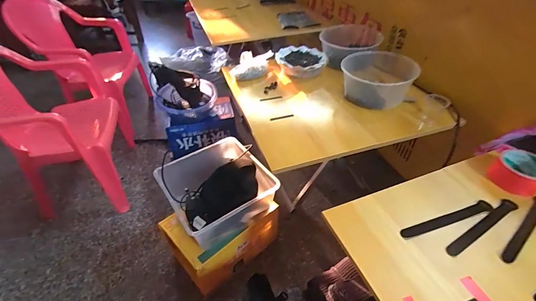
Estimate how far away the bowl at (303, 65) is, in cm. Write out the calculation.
Edge pixels: (275, 60), (328, 60)
True size ≈ 20.0 cm
Size in the image = 328 − 275 = 53 px
Focal length ≈ 290 px
Distance = focal length × true size ÷ size in the image = 290 × 20.0 ÷ 53 = 109.4 cm
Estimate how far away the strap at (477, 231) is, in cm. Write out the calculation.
Edge pixels: (447, 253), (513, 201)
True size ≈ 15.0 cm
Size in the image = √((513 − 447)² + (253 − 201)²) = 84 px
Distance = focal length × true size ÷ size in the image = 290 × 15.0 ÷ 84 = 51.8 cm
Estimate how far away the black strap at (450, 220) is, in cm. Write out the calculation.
Edge pixels: (400, 234), (489, 204)
True size ≈ 17.2 cm
Size in the image = √((489 − 400)² + (234 − 204)²) = 94 px
Distance = focal length × true size ÷ size in the image = 290 × 17.2 ÷ 94 = 53.1 cm
